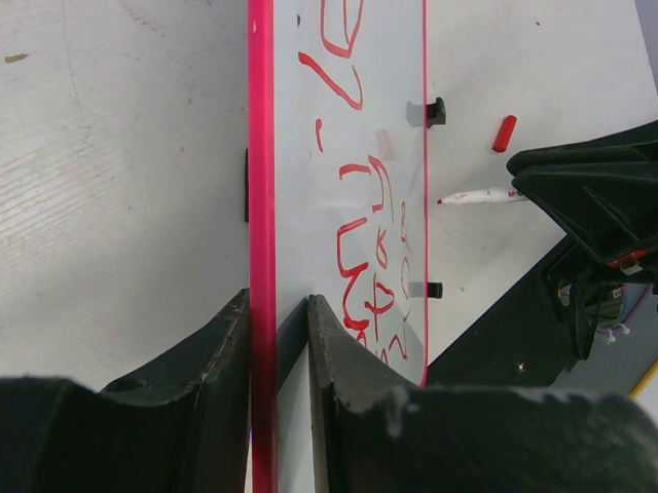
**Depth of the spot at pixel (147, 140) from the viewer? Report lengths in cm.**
It's about 27.8 cm away.

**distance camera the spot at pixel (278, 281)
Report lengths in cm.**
Estimated at 13.0 cm.

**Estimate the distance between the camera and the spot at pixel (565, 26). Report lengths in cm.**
The camera is 53.4 cm from the spot at pixel (565, 26).

